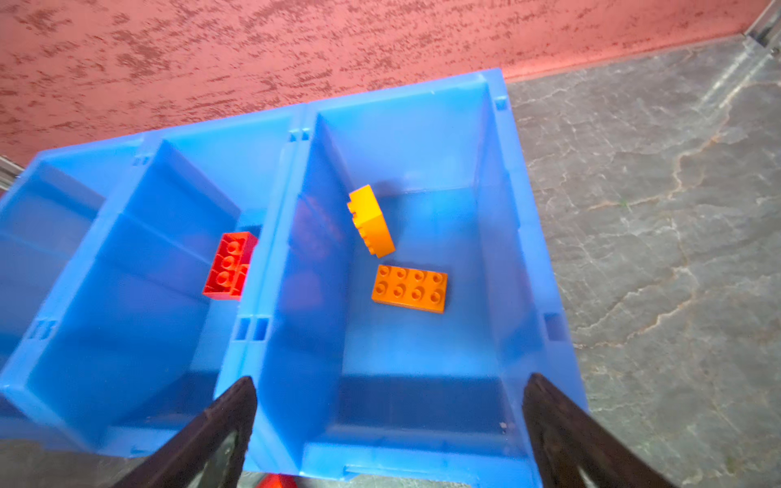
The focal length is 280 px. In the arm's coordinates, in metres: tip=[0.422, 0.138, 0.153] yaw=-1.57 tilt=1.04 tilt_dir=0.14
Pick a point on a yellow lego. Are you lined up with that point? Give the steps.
Yellow lego: at (364, 207)
Where the gripper would land if lowered vertically: (425, 405)
Offset right in the image ≈ -0.031 m
Offset up in the image ≈ 0.129 m
Image right, in the arm's axes = (cos(yaw), sin(yaw)) = (cos(-1.57), sin(-1.57)) = (0.001, -1.000)
Image up, in the arm's axes = (-sin(yaw), cos(yaw)) = (1.000, 0.001)
Move = offset right · image right + offset up · image up = -0.031 · (0.001, -1.000) + 0.129 · (1.000, 0.001) = (0.129, 0.031) m
New position = tip + move = (0.422, 0.138) + (0.129, 0.031) = (0.551, 0.169) m
Length of the move = √(0.129² + 0.031²) = 0.133 m
Lined up (within 0.02 m)? 0.133 ≥ 0.02, so no
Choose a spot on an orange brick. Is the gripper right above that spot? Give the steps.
Orange brick: at (405, 287)
Where the gripper would land if lowered vertically: (425, 405)
Offset right in the image ≈ -0.009 m
Offset up in the image ≈ 0.083 m
Image right, in the arm's axes = (cos(yaw), sin(yaw)) = (cos(-1.57), sin(-1.57)) = (0.001, -1.000)
Image up, in the arm's axes = (-sin(yaw), cos(yaw)) = (1.000, 0.001)
Move = offset right · image right + offset up · image up = -0.009 · (0.001, -1.000) + 0.083 · (1.000, 0.001) = (0.083, 0.009) m
New position = tip + move = (0.422, 0.138) + (0.083, 0.009) = (0.505, 0.147) m
Length of the move = √(0.083² + 0.009²) = 0.083 m
Lined up (within 0.02 m)? 0.083 ≥ 0.02, so no
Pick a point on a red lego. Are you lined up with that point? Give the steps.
Red lego: at (223, 287)
Where the gripper would land if lowered vertically: (425, 405)
Offset right in the image ≈ -0.189 m
Offset up in the image ≈ 0.098 m
Image right, in the arm's axes = (cos(yaw), sin(yaw)) = (cos(-1.57), sin(-1.57)) = (0.001, -1.000)
Image up, in the arm's axes = (-sin(yaw), cos(yaw)) = (1.000, 0.001)
Move = offset right · image right + offset up · image up = -0.189 · (0.001, -1.000) + 0.098 · (1.000, 0.001) = (0.098, 0.189) m
New position = tip + move = (0.422, 0.138) + (0.098, 0.189) = (0.520, 0.327) m
Length of the move = √(0.098² + 0.189²) = 0.213 m
Lined up (within 0.02 m)? 0.213 ≥ 0.02, so no
